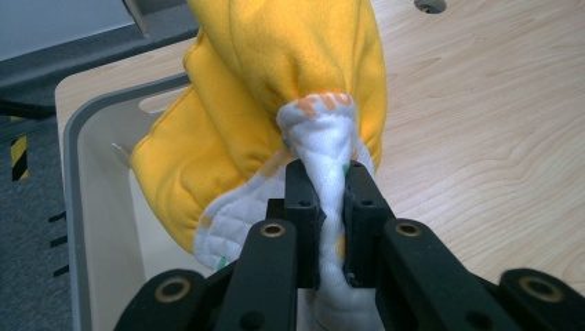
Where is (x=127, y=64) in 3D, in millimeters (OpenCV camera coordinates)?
(-228, -141, 411)

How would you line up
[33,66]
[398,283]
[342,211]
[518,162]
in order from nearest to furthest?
[398,283] < [342,211] < [518,162] < [33,66]

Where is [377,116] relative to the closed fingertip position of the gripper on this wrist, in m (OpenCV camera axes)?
(0.032, -0.032, 0.035)

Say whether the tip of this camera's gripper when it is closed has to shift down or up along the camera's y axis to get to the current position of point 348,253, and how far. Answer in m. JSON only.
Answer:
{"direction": "down", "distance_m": 0.017}

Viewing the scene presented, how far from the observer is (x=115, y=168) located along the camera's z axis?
11.88 inches

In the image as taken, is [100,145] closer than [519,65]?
Yes

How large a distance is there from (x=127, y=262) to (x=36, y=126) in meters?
1.215

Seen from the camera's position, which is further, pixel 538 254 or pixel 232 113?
pixel 538 254

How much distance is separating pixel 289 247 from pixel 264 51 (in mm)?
57

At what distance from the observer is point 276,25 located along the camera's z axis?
0.086 meters

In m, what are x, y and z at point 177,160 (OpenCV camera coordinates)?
(-0.067, -0.003, 0.174)

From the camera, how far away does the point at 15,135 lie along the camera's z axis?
1.100m

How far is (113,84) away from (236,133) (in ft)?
1.132

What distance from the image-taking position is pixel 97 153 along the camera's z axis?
275 mm

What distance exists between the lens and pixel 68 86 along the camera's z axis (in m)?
0.394

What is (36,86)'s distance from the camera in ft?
3.966

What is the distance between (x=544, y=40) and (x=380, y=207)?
1.668 feet

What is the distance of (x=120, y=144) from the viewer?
0.303m

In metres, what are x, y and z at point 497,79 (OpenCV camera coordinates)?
(0.265, -0.112, 0.384)

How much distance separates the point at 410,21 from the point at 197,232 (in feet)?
1.444

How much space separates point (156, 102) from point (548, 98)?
1.516 ft

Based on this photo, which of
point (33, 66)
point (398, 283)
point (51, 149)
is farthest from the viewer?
point (33, 66)

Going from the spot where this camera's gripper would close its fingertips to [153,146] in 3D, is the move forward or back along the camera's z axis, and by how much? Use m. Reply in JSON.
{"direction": "forward", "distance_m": 0.068}

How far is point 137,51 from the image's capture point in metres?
1.211

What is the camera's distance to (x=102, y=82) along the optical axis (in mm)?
396

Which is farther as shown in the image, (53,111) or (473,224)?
(53,111)

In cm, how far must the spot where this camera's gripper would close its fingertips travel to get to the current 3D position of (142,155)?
12.5
